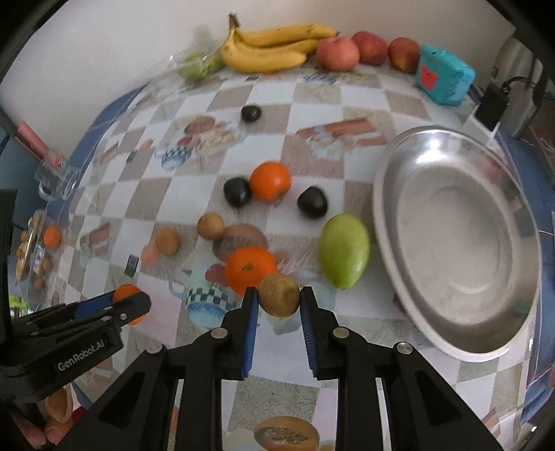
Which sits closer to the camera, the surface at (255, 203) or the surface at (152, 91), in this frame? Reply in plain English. The surface at (255, 203), it seems.
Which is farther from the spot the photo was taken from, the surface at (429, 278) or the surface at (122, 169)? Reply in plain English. The surface at (122, 169) is deeper.
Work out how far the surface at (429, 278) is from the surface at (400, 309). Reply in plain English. About 38 mm, straight-line.
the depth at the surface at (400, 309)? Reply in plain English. The depth is 143 mm.
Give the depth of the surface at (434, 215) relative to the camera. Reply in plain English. Depth: 162 mm.
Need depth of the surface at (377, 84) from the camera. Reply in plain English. It's about 237 mm away.
